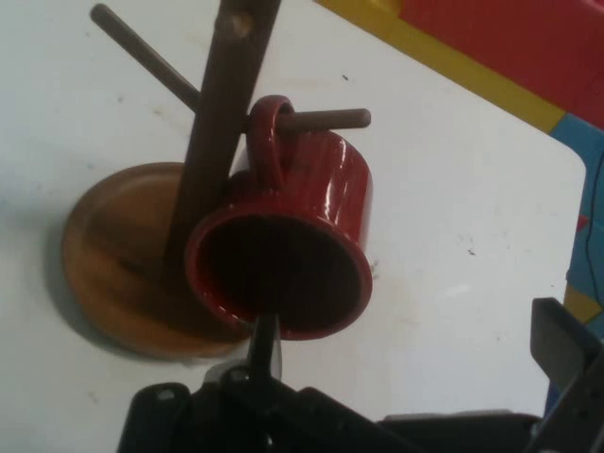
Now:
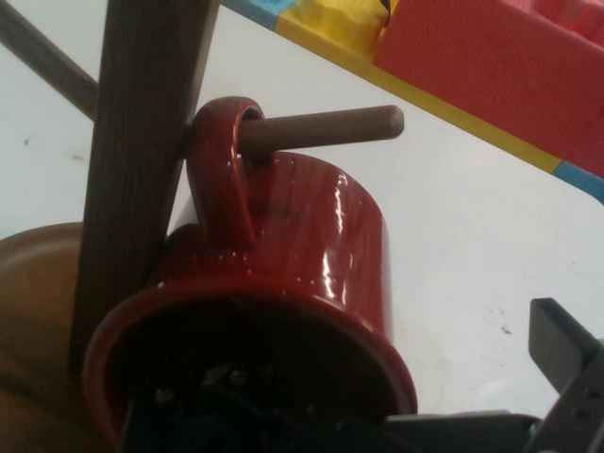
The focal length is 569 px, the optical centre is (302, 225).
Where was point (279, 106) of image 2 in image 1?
[310, 67]
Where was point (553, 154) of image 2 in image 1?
[558, 106]
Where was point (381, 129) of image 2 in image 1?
[358, 122]
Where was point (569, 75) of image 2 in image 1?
[576, 36]
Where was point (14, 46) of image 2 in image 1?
[151, 67]
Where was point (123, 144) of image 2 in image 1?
[210, 126]
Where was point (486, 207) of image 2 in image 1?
[474, 157]
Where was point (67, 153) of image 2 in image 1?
[149, 107]
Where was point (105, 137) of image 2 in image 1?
[200, 121]
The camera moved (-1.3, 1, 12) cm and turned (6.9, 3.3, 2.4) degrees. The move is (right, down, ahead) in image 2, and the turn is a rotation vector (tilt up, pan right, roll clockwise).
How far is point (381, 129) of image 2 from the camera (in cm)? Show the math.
Match in image 1: (358, 122)
Lens distortion: small
Without the rotation = (358, 122) rotated by (-6.9, -3.3, -2.4) degrees = (322, 190)
Parallax in y = 190 - 129 = 61 px
Pixels from centre = 190 - 225 = -35 px
Depth = (focal length * move down - pixels from centre * move ahead) / parallax = (569 * 1 - (-35) * 12) / 61 = (569 - (-420)) / 61 = 989 / 61 = 16.2 cm
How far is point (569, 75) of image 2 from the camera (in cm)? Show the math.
Match in image 1: (576, 36)
Lens distortion: small
Without the rotation = (576, 36) rotated by (-6.9, -3.3, -2.4) degrees = (522, 103)
Parallax in x = 522 - 569 = -47 px
Pixels from centre = 522 - 302 = 220 px
Depth = (focal length * move right - pixels from centre * move ahead) / parallax = (569 * (-1.3) - 220 * 12) / (-47) = (-739.7 - 2640) / (-47) = -3379.7 / (-47) = 71.9 cm
